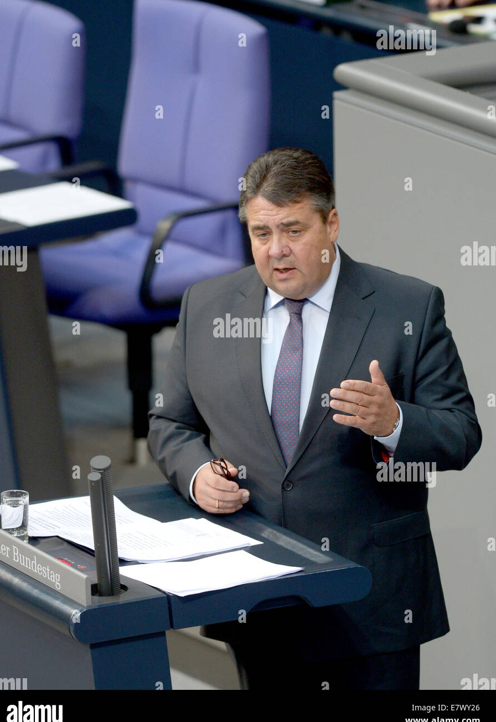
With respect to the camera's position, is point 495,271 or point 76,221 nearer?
point 495,271

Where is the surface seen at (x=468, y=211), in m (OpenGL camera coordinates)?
(0.41, 0.28, -4.88)

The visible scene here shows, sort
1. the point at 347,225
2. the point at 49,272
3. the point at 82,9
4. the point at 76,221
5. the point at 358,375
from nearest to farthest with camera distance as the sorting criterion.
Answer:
the point at 358,375, the point at 347,225, the point at 76,221, the point at 49,272, the point at 82,9

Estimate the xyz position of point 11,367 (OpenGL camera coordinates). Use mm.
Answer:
(-665, -17, -7440)

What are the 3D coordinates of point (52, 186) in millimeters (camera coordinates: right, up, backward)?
(-615, 548, -8326)

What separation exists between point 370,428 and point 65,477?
12.2ft

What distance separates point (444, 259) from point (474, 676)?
86 centimetres

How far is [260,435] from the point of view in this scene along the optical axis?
15.0ft

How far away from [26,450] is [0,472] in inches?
4.0

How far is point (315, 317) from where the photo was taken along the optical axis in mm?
4566

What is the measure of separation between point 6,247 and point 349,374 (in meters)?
2.95

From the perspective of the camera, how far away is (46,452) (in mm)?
7722

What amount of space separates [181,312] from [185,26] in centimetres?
424

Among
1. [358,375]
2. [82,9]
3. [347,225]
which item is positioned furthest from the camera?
[82,9]

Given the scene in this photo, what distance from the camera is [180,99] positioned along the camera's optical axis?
9107 millimetres

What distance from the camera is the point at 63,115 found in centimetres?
990

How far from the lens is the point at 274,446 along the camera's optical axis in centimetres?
455

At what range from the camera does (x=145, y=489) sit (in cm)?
482

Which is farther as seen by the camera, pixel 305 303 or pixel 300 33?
pixel 300 33

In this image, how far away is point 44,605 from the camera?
3922 mm

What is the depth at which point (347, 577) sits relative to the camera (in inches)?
160

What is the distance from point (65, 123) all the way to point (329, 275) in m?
5.50
